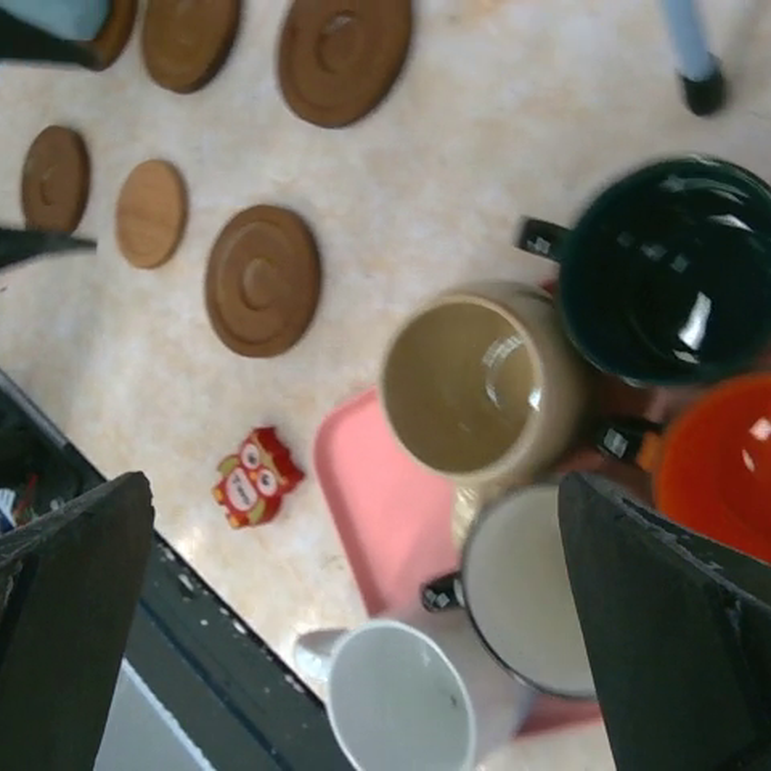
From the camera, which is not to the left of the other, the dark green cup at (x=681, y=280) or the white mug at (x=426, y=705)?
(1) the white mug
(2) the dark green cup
2
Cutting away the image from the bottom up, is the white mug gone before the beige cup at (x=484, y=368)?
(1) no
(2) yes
2
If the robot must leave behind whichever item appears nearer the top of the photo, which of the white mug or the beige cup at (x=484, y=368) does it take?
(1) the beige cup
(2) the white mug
2
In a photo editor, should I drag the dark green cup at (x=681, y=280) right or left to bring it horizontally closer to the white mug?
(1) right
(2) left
2
